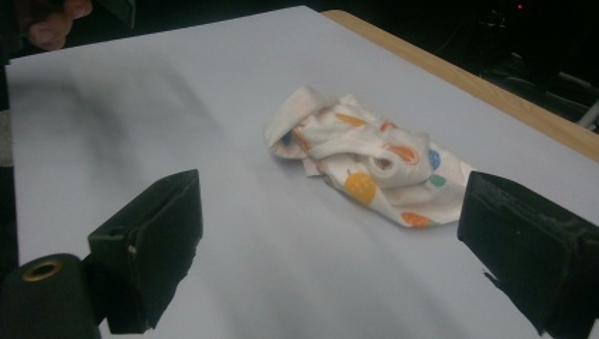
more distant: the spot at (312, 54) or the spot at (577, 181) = The spot at (312, 54).
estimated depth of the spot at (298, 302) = 0.208 m.
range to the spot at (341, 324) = 0.199 m.
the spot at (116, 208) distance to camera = 0.257 m.
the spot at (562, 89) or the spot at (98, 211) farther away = The spot at (562, 89).
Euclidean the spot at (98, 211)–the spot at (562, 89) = 2.147 m.
